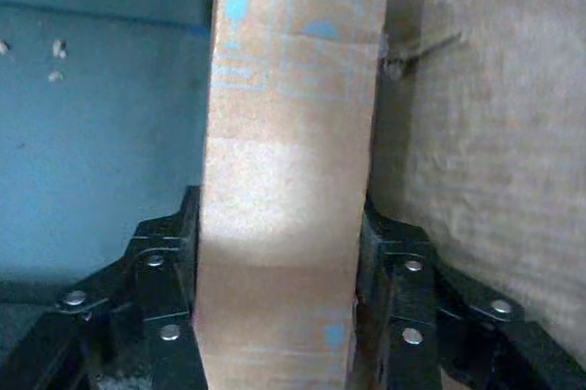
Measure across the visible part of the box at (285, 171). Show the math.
Real size ≈ 5.0 cm
Edges: (204, 165), (367, 178)
Apparent size = √((367 − 204)² + (178 − 165)²) = 164 px
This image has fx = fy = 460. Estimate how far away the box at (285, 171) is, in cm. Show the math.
Distance = focal length × real size ÷ apparent size = 460 × 5.0 ÷ 164 = 14.0 cm
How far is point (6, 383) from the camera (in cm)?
8.2
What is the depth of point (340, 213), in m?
0.140
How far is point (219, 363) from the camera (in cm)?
13.9
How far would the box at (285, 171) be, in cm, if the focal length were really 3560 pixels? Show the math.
Distance = focal length × real size ÷ apparent size = 3560 × 5.0 ÷ 164 = 108.5 cm
